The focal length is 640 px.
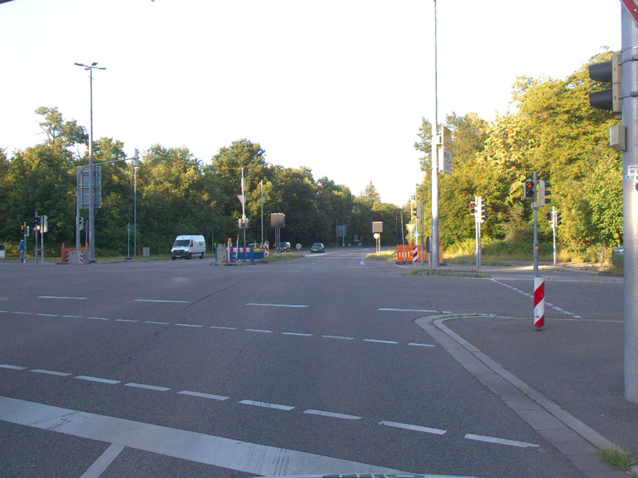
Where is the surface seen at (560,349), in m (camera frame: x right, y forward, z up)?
(3.21, 8.47, -1.40)

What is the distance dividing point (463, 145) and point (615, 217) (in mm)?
37067

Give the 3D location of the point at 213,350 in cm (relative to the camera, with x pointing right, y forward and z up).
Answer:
(-140, 856, -141)

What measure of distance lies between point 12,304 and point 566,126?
46809 mm

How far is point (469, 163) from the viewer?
63.8 meters

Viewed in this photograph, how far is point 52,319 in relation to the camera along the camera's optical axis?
12.2 meters

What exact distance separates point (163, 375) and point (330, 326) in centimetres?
403

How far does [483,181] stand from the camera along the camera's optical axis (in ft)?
198

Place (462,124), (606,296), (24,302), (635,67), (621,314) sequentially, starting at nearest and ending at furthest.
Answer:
(635,67)
(621,314)
(606,296)
(24,302)
(462,124)

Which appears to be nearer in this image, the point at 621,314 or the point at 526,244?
the point at 621,314

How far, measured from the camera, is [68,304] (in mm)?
14891

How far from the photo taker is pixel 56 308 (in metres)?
14.2

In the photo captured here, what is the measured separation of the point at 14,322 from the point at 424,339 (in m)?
7.45

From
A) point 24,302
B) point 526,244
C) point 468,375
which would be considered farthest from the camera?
point 526,244

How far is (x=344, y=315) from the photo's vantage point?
12.2m

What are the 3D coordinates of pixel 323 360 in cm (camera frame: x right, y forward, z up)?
(6, 794, -143)

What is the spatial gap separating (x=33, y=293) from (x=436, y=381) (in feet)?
47.1

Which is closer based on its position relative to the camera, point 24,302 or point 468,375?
point 468,375

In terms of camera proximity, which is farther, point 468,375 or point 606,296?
point 606,296

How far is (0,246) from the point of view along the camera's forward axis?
6119cm

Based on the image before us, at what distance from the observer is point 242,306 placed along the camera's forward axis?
14.0 meters

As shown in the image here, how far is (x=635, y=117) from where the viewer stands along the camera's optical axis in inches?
229

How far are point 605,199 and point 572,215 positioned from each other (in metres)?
4.39
